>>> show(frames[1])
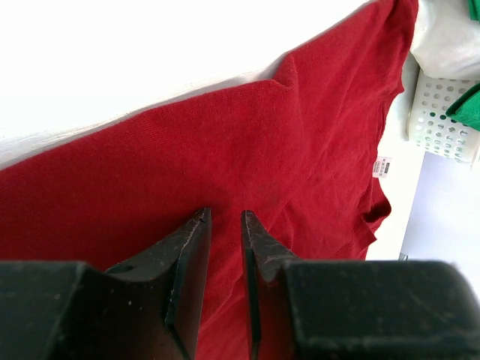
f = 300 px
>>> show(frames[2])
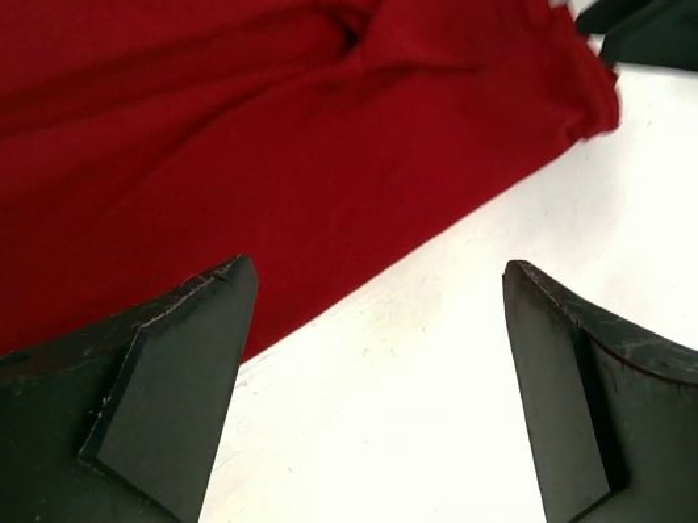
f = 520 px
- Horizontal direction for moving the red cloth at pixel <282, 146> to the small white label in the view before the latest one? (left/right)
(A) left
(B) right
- B
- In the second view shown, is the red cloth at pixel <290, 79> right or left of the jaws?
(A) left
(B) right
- A
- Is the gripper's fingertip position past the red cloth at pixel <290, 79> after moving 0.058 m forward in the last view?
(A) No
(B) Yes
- A
